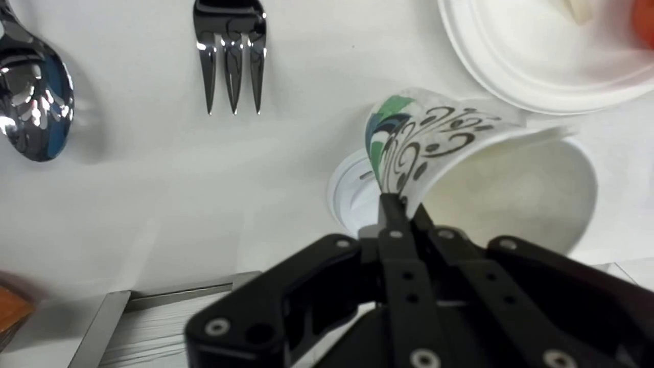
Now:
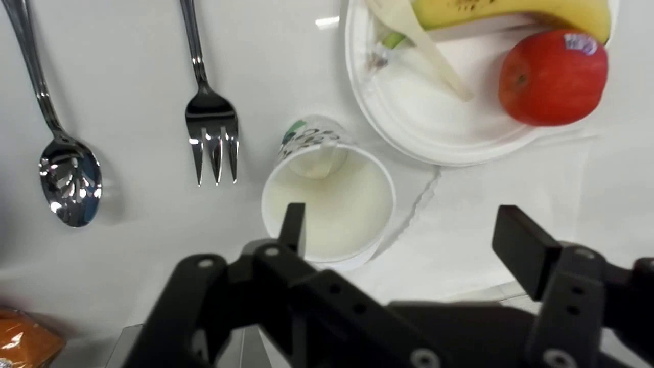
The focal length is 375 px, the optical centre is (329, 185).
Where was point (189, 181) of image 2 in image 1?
[195, 107]
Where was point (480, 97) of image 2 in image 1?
[600, 18]
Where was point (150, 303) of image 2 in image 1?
[140, 266]
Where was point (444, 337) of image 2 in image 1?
on the gripper
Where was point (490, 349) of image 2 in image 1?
on the gripper
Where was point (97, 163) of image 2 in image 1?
[67, 75]
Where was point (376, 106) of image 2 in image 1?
[465, 15]
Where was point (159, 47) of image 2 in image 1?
out of view
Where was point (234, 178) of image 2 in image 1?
[257, 107]
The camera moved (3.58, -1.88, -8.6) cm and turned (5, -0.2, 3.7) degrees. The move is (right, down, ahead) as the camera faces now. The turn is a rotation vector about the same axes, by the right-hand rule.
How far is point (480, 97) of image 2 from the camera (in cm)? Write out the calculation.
In image 1: (600, 18)
Lens distortion: small
Without the rotation = (600, 18) rotated by (-5, 0.2, -3.7) degrees = (582, 39)
Shift in x = 582 - 480 = 102 px
Pixels from centre = 582 - 329 = 253 px
Depth = (focal length * move right - pixels from centre * move ahead) / shift = (375 * 3.58 - 253 * (-8.6)) / 102 = (1342.5 - (-2175.8)) / 102 = 3518.3 / 102 = 34.5 cm
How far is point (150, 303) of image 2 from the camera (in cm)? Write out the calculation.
In image 1: (140, 266)
Lens distortion: small
Without the rotation = (140, 266) rotated by (-5, 0.2, -3.7) degrees = (144, 313)
Shift in y = 313 - 303 = 10 px
Pixels from centre = 313 - 185 = 128 px
Depth = (focal length * move down - pixels from centre * move ahead) / shift = (375 * (-1.88) - 128 * (-8.6)) / 10 = (-705 - (-1100.8)) / 10 = 395.8 / 10 = 39.6 cm
